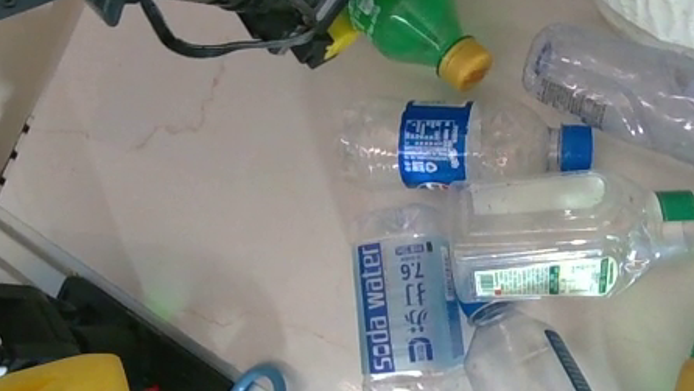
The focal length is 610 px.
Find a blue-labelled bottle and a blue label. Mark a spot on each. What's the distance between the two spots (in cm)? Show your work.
Blue-labelled bottle: at (406, 302), depth ~ 35.3 cm
Blue label: at (434, 130), depth ~ 36.6 cm
Offset across the image ~ 10.2 cm
Depth offset = 36.6 - 35.3 = 1.3 cm
Distance = sqrt(offset across the image**2 + depth offset**2) = sqrt(10.2**2 + 1.3**2) = 10.3 cm
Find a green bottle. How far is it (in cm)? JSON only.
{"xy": [403, 7], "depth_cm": 36.9}
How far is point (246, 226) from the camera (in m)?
0.475
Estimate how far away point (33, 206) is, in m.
0.576
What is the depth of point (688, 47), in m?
0.328
